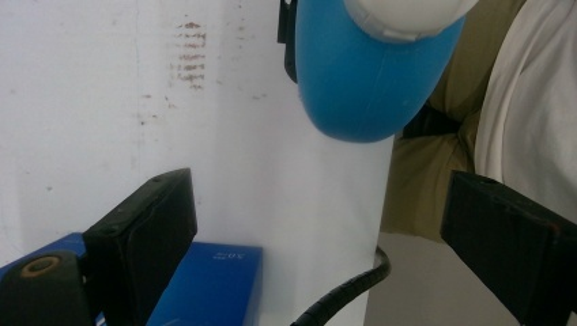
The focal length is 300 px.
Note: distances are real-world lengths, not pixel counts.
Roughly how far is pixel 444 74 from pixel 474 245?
41.7cm

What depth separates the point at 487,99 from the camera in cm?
39.2

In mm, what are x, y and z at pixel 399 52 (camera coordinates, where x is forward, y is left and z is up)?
(76, -29, 29)

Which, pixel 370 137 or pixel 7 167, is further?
pixel 7 167

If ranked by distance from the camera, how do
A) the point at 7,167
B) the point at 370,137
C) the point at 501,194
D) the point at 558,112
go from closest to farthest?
the point at 501,194 → the point at 370,137 → the point at 558,112 → the point at 7,167

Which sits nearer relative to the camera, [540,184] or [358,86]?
[358,86]

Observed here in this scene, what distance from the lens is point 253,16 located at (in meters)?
0.321

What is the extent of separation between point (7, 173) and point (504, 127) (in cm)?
62.2

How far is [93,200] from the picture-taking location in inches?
14.40

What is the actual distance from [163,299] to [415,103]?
0.865 ft

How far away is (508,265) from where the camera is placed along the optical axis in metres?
0.071

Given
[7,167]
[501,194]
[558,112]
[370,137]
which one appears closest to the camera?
[501,194]

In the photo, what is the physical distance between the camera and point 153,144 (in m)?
0.350

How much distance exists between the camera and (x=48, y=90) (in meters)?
0.344

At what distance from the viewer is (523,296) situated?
0.067 m

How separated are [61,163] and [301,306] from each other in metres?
0.349

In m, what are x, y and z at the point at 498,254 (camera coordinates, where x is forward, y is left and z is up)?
(0.074, -0.053, -0.023)

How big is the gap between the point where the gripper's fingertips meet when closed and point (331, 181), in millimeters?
241

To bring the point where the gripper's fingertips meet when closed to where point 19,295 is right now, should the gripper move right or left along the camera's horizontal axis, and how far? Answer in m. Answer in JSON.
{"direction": "left", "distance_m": 0.058}

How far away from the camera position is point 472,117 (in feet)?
1.438

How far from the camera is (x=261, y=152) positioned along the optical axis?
34.7cm

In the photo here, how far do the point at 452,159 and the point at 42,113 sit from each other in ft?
1.786

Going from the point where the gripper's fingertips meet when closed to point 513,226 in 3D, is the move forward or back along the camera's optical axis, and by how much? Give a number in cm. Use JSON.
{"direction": "back", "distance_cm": 4.5}

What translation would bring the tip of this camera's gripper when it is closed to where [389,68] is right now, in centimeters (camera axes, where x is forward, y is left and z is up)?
(-3.3, -1.8, 3.3)

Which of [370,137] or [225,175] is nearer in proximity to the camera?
[370,137]

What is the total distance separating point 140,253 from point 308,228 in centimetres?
30.6

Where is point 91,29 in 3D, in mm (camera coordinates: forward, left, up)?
(329, 221, 151)
